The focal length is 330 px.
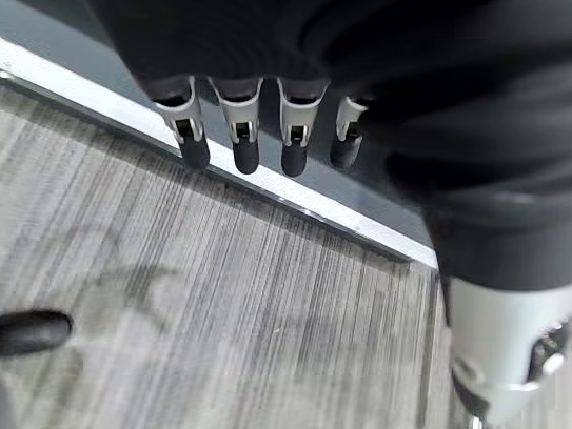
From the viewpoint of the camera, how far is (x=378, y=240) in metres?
0.660

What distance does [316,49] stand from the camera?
6.6 centimetres

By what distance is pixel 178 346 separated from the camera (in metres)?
0.588

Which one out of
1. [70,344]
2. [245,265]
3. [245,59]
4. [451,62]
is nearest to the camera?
[451,62]

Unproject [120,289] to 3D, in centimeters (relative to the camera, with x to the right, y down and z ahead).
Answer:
(-29.0, 13.3, 57.6)

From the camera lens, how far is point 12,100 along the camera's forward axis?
23.25 inches

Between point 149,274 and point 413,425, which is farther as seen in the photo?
point 413,425

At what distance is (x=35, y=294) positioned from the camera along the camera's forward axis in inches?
20.53

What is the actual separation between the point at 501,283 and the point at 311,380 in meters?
0.702

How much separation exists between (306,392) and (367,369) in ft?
0.550

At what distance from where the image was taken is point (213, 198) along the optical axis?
2.293ft

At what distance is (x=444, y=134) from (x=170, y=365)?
0.635 m

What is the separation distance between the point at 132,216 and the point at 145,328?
0.207 metres

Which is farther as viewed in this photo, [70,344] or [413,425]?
[413,425]

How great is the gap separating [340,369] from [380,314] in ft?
0.571

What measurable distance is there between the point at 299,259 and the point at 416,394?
456mm

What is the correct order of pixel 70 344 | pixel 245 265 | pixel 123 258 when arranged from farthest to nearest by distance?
pixel 245 265, pixel 123 258, pixel 70 344

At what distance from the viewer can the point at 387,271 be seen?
84.7 centimetres

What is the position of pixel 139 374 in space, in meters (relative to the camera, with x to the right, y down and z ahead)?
(-0.251, 0.276, 0.549)

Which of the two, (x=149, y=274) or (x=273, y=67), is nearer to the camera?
(x=273, y=67)

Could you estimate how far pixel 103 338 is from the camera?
54.4 centimetres

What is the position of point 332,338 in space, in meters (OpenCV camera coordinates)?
(0.105, 0.283, 0.726)

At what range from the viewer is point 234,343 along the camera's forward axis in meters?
0.632
